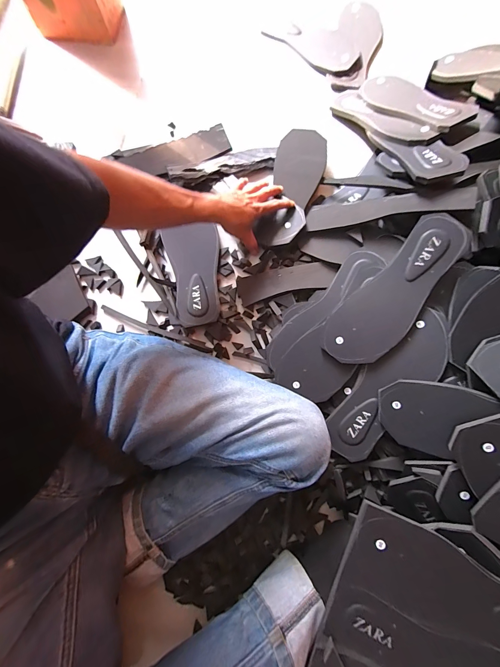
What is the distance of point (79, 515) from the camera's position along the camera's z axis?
1.211 feet

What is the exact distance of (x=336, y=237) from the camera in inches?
20.59

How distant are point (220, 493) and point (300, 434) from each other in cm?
13.7

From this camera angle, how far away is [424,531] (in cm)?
34.1

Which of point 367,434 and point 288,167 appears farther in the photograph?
point 288,167

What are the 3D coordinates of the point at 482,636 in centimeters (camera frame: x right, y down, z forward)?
(25.8, 33.5, 32.3)

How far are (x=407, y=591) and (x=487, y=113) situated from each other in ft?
2.408

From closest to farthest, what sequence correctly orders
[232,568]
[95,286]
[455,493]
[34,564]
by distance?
1. [34,564]
2. [455,493]
3. [232,568]
4. [95,286]

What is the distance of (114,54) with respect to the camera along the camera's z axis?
69.4cm

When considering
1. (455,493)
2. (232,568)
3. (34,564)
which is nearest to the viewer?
(34,564)

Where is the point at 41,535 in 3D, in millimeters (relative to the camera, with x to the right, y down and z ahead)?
(-247, 239, 344)

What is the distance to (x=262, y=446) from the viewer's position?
358 mm

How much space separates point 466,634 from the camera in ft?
1.079

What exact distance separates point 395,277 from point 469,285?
102mm

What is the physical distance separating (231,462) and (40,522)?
0.757ft

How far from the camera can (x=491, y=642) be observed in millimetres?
320

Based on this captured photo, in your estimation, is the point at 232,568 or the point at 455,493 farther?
the point at 232,568

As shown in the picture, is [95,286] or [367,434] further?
[95,286]

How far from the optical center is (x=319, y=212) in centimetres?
54.6

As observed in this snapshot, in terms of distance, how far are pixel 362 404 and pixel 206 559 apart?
33.7 centimetres

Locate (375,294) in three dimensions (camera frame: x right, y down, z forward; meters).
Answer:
(0.194, -0.061, 0.451)

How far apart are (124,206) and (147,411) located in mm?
259

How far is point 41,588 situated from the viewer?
32.2 cm
